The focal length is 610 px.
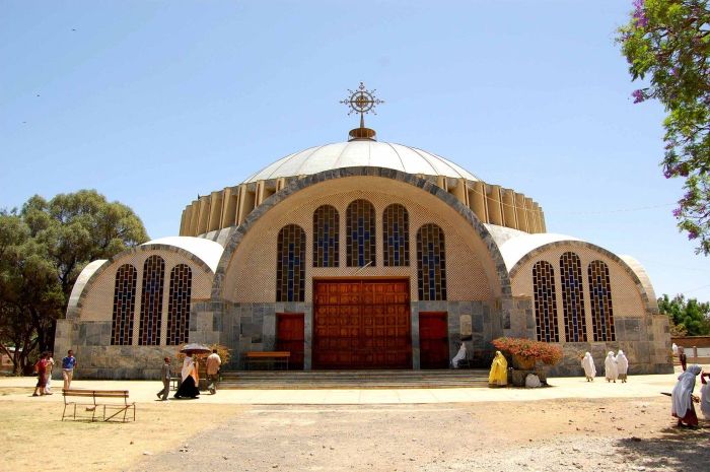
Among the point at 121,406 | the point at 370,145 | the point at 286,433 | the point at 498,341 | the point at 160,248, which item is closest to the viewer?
the point at 286,433

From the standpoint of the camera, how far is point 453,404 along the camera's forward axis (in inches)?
531

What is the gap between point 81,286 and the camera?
70.9ft

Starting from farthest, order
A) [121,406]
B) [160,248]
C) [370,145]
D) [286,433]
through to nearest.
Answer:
[370,145]
[160,248]
[121,406]
[286,433]

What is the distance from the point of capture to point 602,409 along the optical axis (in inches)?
468

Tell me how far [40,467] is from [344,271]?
15.0 meters

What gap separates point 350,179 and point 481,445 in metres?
14.0

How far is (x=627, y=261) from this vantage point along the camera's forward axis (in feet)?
74.9

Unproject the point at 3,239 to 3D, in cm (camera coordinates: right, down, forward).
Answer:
(-1597, 14, 2770)

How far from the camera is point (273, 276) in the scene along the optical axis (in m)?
21.8

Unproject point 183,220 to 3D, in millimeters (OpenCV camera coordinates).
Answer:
(-8440, -747, 29938)

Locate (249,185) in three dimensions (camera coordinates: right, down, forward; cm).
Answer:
(-460, -220, 2648)

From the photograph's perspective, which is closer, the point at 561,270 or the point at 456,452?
the point at 456,452

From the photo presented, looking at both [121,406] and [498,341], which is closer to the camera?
[121,406]

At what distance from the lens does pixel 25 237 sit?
28.5 metres

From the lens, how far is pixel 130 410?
12578mm

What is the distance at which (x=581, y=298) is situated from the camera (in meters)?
21.1

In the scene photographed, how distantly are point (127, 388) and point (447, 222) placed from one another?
1194cm

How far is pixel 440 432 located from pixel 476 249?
41.3ft

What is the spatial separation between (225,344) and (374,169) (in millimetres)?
7900

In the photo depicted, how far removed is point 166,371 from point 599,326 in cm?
1440

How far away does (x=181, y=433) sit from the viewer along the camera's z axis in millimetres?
9680

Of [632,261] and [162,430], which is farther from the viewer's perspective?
[632,261]
